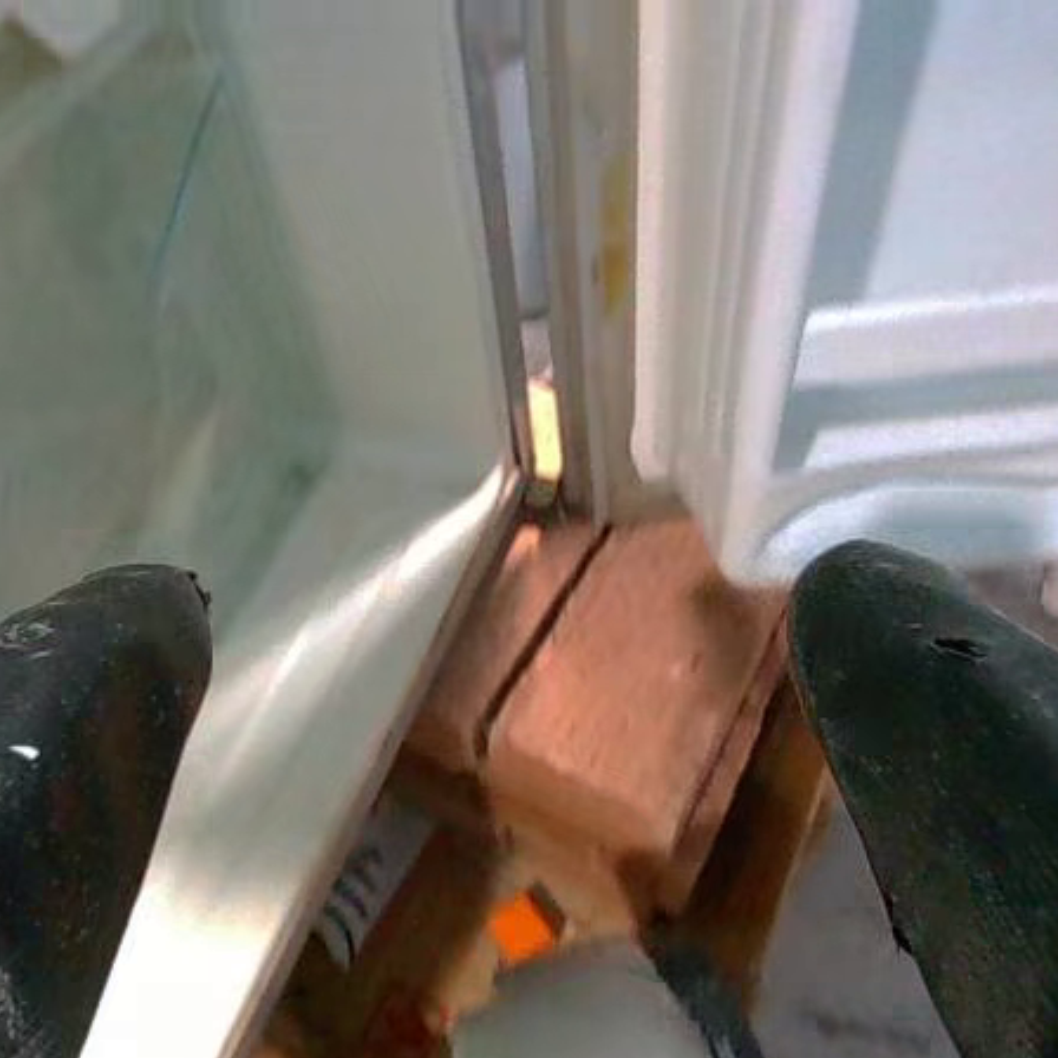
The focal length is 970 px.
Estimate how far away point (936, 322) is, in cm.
25.9
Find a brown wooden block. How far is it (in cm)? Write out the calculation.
Pixel: (615, 721)
Edges: (546, 640), (727, 726)
Span in pixels = √((727 - 546)² + (726 - 640)²) = 200 px
Real span ≈ 8.6 cm
Depth = focal length × real span / span in pixels = 970 × 8.6 / 200 = 41.7 cm
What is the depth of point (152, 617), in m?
0.083
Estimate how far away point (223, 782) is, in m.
0.358
